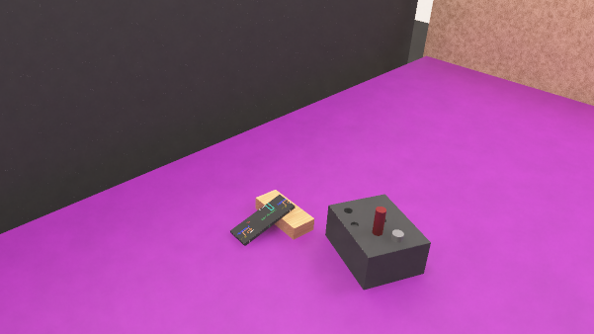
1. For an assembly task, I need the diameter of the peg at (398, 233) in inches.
0.7
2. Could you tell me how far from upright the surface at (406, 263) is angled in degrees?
0
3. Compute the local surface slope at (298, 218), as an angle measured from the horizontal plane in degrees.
1
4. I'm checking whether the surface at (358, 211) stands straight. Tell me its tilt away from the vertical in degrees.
89
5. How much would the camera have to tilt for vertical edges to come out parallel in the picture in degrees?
31
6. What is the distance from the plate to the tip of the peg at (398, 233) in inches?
0.4
